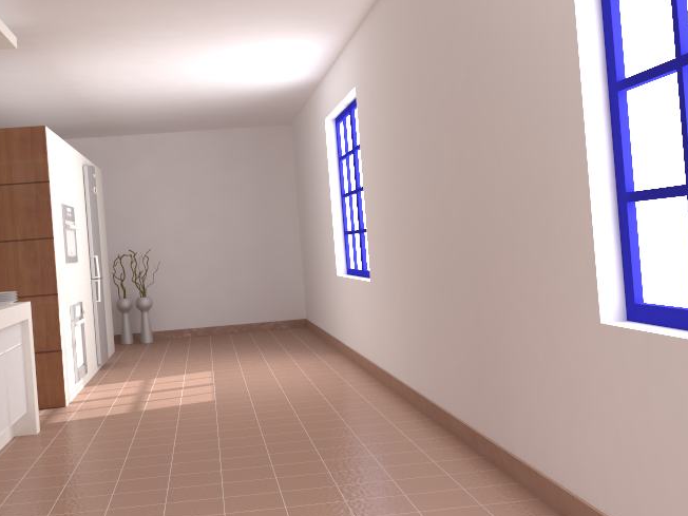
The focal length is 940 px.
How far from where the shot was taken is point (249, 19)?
236 inches

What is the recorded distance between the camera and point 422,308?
17.3 ft

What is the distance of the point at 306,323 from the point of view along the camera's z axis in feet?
37.6

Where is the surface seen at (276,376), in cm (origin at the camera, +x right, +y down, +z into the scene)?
(-53, 93, 736)

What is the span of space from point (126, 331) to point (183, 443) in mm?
6124

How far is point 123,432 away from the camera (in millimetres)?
5464

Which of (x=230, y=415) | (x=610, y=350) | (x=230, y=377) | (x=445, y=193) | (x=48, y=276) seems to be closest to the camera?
(x=610, y=350)

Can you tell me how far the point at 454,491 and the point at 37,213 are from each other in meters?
3.98

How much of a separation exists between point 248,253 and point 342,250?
3087mm

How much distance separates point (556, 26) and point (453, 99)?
128cm

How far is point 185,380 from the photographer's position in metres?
7.49

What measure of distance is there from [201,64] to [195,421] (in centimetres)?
303

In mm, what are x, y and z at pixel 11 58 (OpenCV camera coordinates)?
(-2368, -1419, 6509)

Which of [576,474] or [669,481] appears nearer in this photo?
[669,481]

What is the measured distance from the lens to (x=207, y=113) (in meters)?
9.95

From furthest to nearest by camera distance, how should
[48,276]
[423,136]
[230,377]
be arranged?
[230,377], [48,276], [423,136]

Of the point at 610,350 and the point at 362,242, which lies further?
the point at 362,242

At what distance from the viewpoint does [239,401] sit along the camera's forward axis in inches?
247

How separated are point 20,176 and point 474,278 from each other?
3.70 m

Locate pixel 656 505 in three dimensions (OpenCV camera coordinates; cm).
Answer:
(87, 69, 267)

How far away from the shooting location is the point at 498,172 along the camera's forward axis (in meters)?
3.78

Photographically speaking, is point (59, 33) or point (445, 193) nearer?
point (445, 193)

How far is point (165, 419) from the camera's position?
19.0 feet
